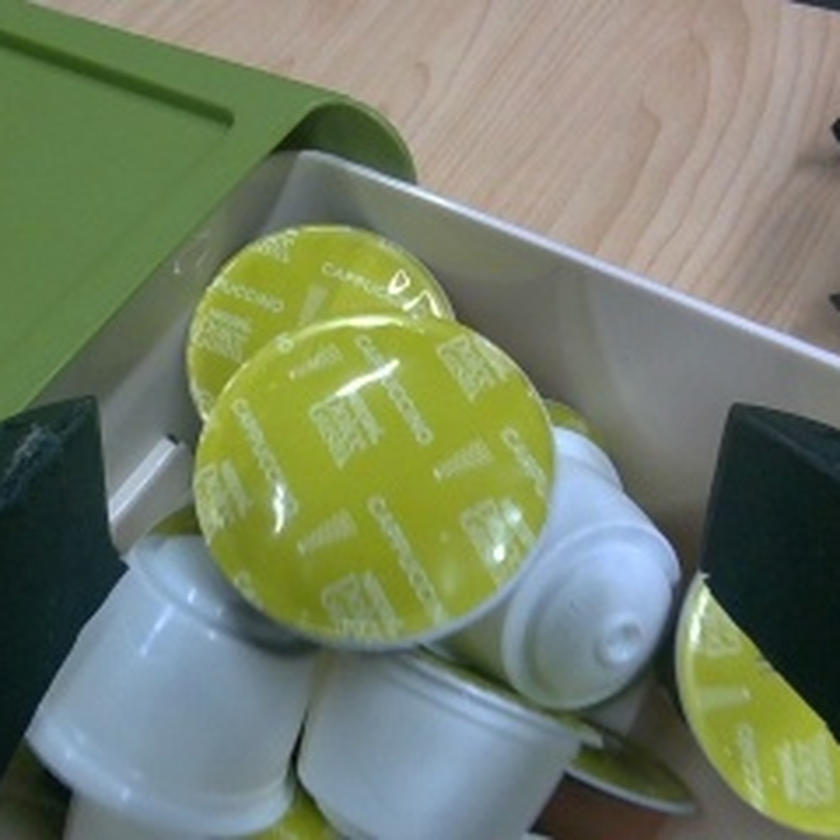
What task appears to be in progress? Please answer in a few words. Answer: Picking a capsule from a container
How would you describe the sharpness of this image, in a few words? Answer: Slightly soft and low in detail
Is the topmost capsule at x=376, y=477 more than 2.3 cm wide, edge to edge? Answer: Yes
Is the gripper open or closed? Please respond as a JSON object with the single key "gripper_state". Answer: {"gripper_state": "open"}
